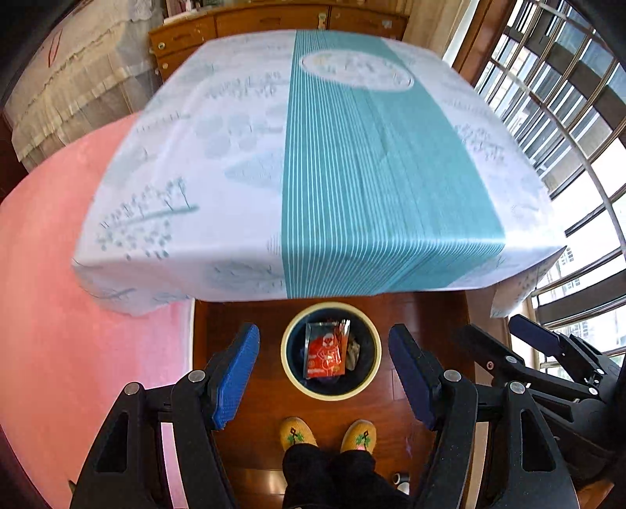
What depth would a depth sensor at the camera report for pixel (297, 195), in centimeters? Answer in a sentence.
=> That's 19.2 cm.
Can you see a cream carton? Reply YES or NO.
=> NO
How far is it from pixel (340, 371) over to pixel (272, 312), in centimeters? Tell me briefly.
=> Around 34.1 cm.
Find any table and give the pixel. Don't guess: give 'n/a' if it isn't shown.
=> (324, 156)
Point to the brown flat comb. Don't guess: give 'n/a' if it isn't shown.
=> n/a
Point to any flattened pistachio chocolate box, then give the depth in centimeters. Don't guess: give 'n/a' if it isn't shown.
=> n/a
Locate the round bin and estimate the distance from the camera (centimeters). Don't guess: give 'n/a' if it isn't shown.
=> (371, 354), 58.7 cm
